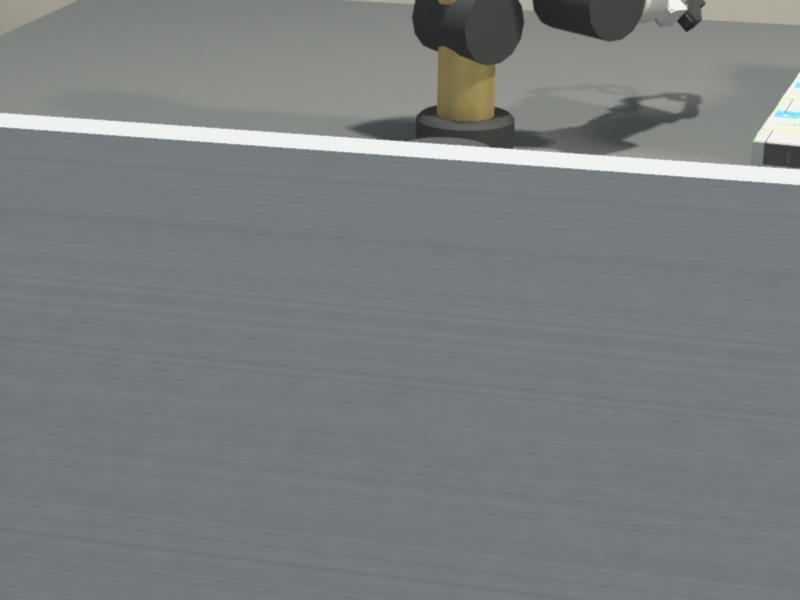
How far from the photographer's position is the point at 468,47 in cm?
163.4

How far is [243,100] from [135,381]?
1204mm

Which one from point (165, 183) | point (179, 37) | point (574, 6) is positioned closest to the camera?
point (165, 183)

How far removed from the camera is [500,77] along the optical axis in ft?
6.598

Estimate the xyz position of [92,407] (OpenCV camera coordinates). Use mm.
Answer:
(-125, 44, 724)

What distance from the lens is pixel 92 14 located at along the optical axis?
2.326 m

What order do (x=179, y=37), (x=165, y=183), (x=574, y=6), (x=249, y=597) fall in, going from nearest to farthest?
1. (x=165, y=183)
2. (x=249, y=597)
3. (x=574, y=6)
4. (x=179, y=37)

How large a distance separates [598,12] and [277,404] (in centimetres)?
99.5

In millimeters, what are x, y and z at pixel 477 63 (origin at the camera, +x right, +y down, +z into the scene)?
(73, -221, 1663)

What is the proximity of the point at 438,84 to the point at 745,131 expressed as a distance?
33.3 centimetres

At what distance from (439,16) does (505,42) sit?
0.218 feet

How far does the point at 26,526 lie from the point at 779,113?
49.1 centimetres

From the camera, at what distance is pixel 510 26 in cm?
165.8

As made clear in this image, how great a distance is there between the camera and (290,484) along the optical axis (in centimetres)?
71.6

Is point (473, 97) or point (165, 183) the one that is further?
point (473, 97)

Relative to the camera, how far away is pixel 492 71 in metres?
1.679

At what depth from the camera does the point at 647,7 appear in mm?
1712

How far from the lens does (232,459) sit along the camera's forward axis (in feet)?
2.356

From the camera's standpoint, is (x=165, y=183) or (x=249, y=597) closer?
(x=165, y=183)

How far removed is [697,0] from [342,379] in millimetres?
1227

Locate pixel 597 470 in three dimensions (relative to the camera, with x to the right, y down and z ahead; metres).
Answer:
(0.076, 0.066, 0.684)

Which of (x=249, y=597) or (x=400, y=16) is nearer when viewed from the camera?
(x=249, y=597)

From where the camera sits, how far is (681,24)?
1782 millimetres
